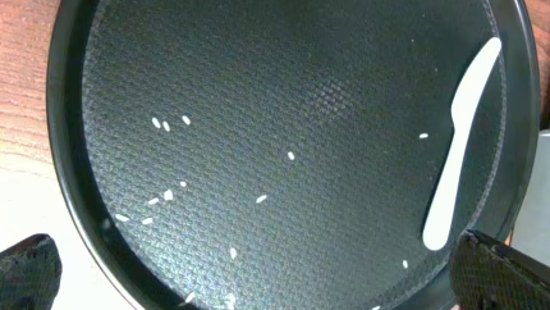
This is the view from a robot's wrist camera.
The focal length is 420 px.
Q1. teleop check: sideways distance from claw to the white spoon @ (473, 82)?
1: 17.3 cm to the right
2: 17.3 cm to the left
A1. 1

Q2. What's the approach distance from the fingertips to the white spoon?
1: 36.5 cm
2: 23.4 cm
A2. 2

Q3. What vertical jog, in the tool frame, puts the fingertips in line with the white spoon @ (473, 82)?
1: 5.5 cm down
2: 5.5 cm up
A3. 1

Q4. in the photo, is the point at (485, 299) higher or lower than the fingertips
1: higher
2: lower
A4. 2

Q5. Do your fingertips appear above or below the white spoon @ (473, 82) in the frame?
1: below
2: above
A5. 1

